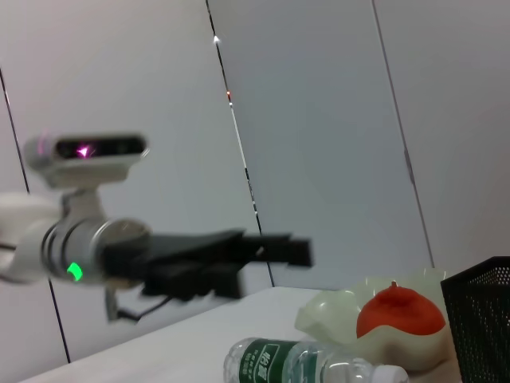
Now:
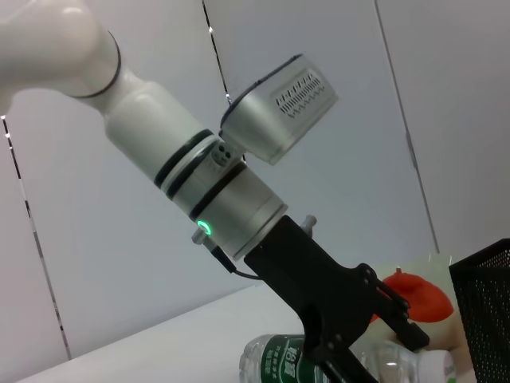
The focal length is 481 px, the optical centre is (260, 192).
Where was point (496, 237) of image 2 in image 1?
[490, 254]
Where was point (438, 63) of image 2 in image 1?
[437, 83]
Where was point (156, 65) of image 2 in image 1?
[162, 75]
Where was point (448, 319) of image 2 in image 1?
[439, 333]
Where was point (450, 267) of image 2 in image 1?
[442, 282]
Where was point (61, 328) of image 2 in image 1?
[60, 331]
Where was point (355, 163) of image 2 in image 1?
[354, 178]
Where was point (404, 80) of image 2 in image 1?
[403, 99]
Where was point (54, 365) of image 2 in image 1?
[52, 367]
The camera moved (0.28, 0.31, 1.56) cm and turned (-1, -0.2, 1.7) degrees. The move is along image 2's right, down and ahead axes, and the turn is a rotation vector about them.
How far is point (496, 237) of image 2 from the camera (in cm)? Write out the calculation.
In image 1: (490, 254)
Lens distortion: small
Corrected for the turn = (490, 254) rotated by (1, 0.2, -1.7) degrees = (493, 239)
Shift in x = 493 − 496 = -3 px, too small to triangulate
Depth by eye ≈ 57.7 cm
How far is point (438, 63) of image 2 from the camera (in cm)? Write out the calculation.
In image 1: (437, 83)
Lens distortion: small
Corrected for the turn = (437, 83) rotated by (1, 0.2, -1.7) degrees = (436, 69)
Shift in y = 69 − 63 = 6 px, too small to triangulate
Depth by eye ≈ 58.2 cm
